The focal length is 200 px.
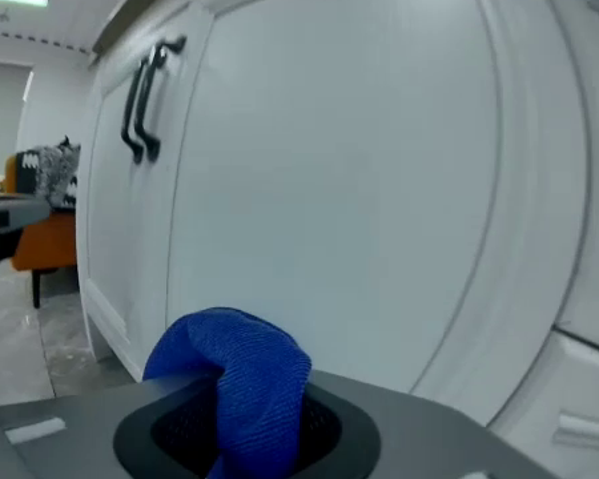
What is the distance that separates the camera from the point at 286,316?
10.3 cm

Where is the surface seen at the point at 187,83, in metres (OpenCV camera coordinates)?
(-0.080, -0.127, 0.123)

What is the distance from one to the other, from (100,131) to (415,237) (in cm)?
42.0

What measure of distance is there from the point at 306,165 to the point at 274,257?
4.8 centimetres

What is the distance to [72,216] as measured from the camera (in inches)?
16.52

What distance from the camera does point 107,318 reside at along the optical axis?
8.38 inches

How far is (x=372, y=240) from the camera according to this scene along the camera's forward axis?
0.09 metres

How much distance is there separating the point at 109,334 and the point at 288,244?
352 millimetres

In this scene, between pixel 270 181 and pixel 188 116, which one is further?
pixel 188 116

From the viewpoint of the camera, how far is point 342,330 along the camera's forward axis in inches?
3.64

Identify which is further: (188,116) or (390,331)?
(188,116)

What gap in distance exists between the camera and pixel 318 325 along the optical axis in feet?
0.32

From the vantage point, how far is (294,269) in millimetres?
101

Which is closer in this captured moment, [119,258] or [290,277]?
[290,277]

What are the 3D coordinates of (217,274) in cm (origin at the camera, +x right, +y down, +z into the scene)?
(-5.2, 2.2, 12.0)

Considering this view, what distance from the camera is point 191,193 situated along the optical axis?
12.5cm

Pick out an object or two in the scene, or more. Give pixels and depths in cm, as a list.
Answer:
- blue cloth (241, 374): 6.4 cm
